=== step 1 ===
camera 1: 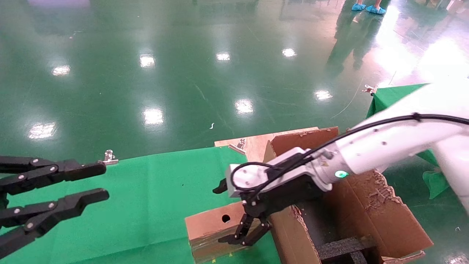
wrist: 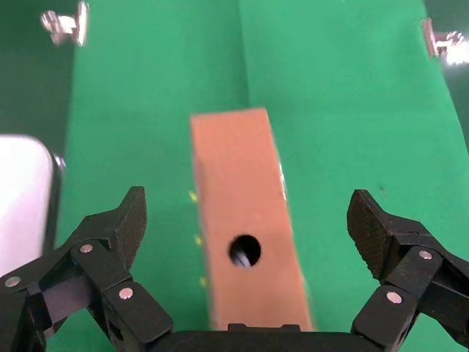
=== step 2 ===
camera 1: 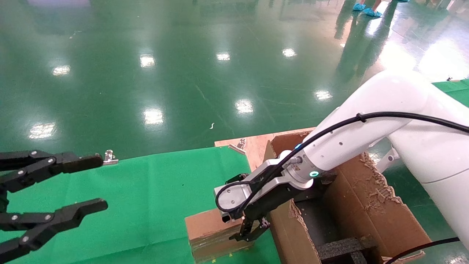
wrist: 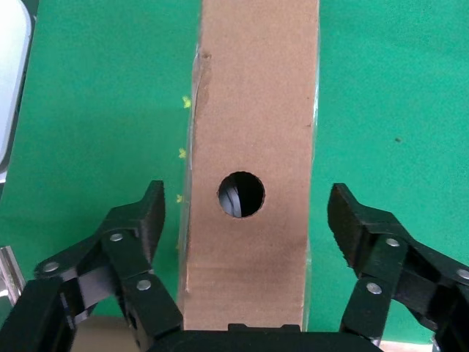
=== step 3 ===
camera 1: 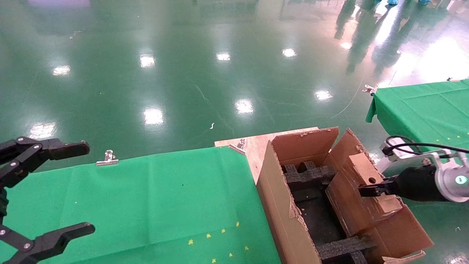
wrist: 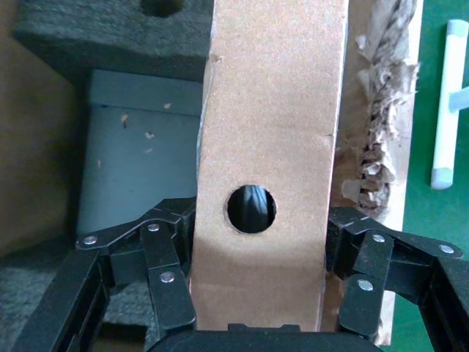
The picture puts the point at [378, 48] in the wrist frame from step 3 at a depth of 172 millimetres.
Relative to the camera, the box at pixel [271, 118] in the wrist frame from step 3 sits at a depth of 119 millimetres.
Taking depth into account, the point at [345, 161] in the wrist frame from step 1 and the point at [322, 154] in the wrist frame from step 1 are 35 millimetres apart.
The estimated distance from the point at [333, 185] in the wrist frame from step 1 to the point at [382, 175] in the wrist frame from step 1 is 74 millimetres.
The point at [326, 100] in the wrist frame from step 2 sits 394 millimetres from the camera.
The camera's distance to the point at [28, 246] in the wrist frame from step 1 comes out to 417 millimetres.
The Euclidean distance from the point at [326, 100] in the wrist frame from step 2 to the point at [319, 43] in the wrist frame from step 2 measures 70 millimetres.
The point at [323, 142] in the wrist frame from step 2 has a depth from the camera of 394 millimetres.
